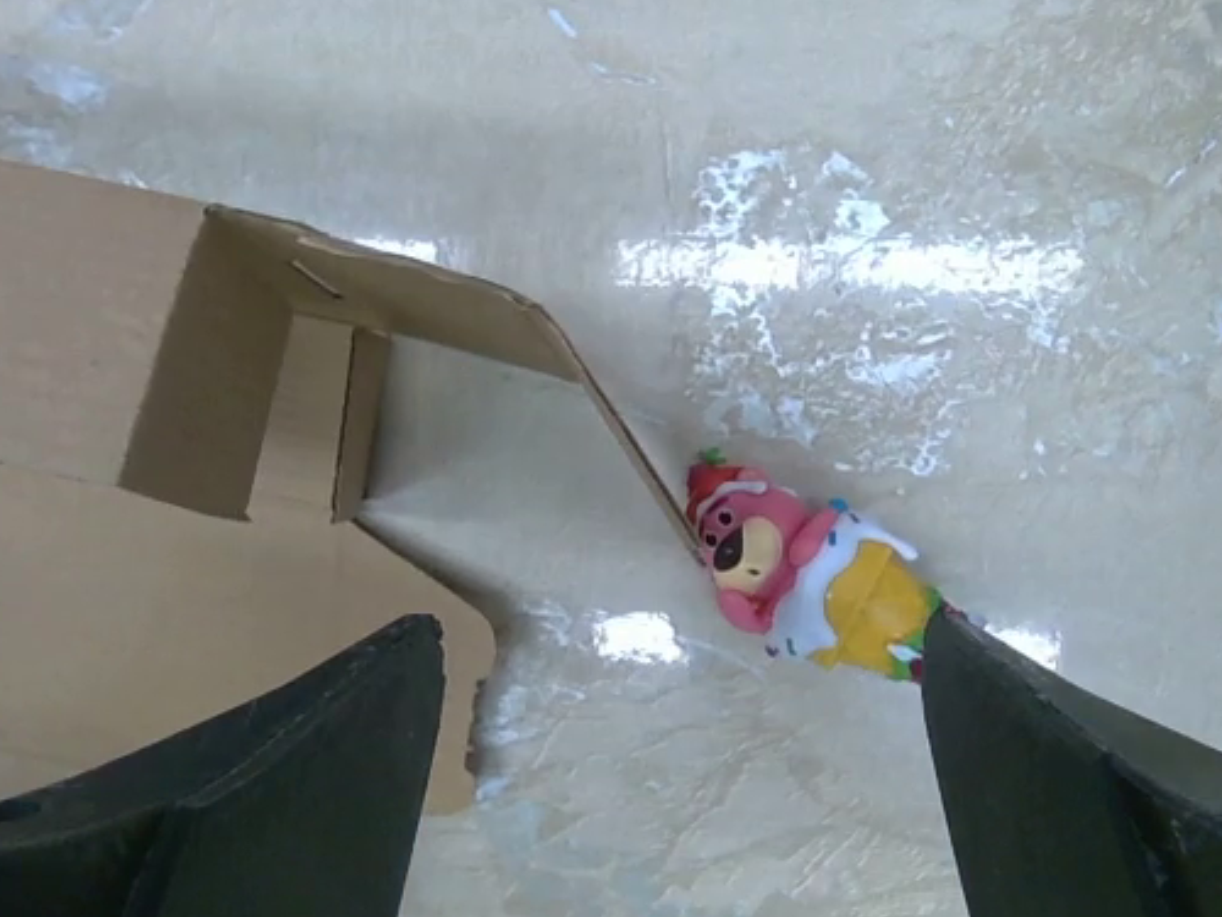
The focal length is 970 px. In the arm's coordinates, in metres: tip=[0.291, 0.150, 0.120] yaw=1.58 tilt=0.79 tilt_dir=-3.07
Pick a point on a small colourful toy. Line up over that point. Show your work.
Small colourful toy: at (817, 578)
Spot straight below the gripper: (703, 558)
Offset right in the picture ≈ 0.027 m
Offset up in the picture ≈ -0.001 m
Picture right, in the arm's axes = (cos(yaw), sin(yaw)) = (cos(1.58), sin(1.58)) = (-0.009, 1.000)
Picture up, in the arm's axes = (-sin(yaw), cos(yaw)) = (-1.000, -0.009)
Move = offset right × picture right + offset up × picture up = 0.027 × (-0.009, 1.000) + (-0.001) × (-1.000, -0.009) = (0.001, 0.027) m
New position = tip + move = (0.291, 0.150) + (0.001, 0.027) = (0.292, 0.177) m
Distance to move = √(0.001² + 0.027²) = 0.027 m
Lined up before moving (within 0.02 m)? 0.027 ≥ 0.02, so no
